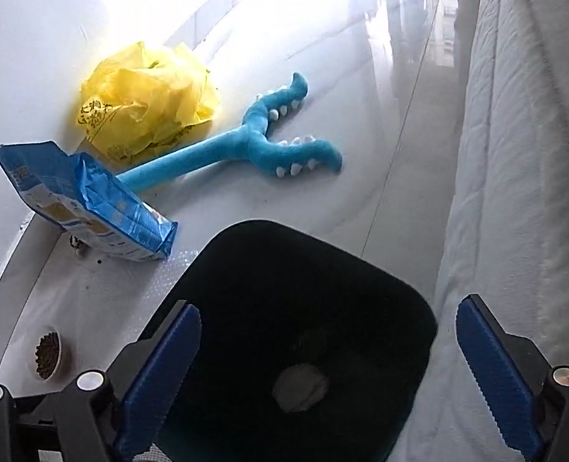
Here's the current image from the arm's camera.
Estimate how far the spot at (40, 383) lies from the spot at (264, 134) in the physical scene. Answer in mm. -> 731
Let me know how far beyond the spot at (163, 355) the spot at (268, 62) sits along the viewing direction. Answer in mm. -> 848
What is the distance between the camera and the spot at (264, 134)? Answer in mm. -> 795
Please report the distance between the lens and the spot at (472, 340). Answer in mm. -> 96
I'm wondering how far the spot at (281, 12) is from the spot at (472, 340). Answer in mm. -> 1216
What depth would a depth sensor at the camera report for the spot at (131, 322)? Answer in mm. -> 661
